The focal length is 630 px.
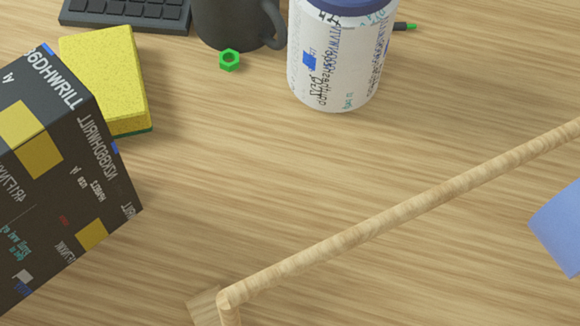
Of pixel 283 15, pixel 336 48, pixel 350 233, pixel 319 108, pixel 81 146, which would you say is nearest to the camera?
pixel 350 233

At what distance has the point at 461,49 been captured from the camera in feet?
2.090

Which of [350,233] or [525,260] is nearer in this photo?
[350,233]

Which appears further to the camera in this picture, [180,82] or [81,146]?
[180,82]

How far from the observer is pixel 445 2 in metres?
0.667

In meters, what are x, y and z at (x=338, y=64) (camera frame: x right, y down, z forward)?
(0.040, -0.082, 0.524)

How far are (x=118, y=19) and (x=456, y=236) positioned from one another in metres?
0.384

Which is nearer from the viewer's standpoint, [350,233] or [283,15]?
[350,233]

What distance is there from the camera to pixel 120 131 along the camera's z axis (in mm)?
566

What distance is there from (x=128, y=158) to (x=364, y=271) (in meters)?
0.232

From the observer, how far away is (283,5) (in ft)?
2.160

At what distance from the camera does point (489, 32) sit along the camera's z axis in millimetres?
649

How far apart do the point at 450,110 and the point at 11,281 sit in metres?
0.410

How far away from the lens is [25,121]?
0.380m

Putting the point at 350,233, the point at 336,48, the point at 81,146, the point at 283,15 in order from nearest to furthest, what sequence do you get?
the point at 350,233
the point at 81,146
the point at 336,48
the point at 283,15

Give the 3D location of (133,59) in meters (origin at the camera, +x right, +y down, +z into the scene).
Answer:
(-0.145, -0.095, 0.578)

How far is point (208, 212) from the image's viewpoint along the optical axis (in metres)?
0.543

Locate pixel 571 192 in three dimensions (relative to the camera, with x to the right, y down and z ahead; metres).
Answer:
(0.190, 0.020, 0.424)

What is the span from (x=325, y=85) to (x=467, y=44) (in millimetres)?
180

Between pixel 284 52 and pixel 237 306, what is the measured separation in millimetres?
396

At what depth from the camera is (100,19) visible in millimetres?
624

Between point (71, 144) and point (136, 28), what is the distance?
0.252 meters

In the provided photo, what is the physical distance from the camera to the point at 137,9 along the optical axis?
2.061 ft
